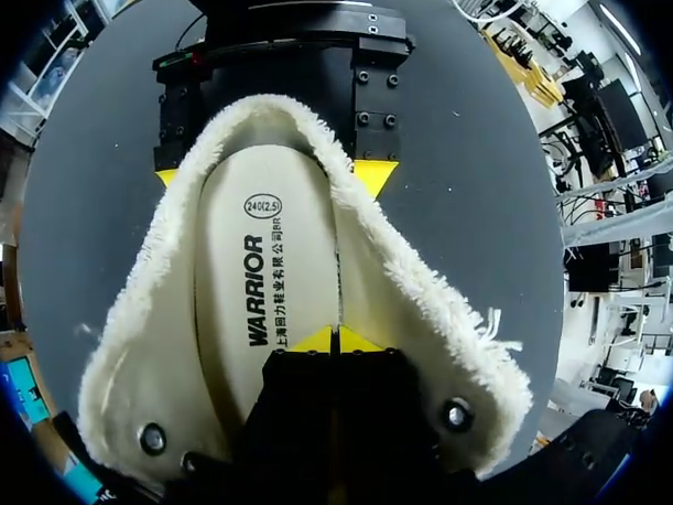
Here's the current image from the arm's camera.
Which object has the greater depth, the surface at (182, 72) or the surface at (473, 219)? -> The surface at (473, 219).
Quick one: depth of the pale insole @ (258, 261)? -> 98 millimetres.
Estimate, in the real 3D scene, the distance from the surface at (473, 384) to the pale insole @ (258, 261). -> 91 millimetres.
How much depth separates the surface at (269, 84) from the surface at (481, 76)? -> 33 millimetres.
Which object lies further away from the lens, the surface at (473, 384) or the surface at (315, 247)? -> The surface at (315, 247).
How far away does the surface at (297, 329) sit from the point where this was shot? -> 103 millimetres.
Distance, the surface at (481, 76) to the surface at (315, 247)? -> 254 millimetres.
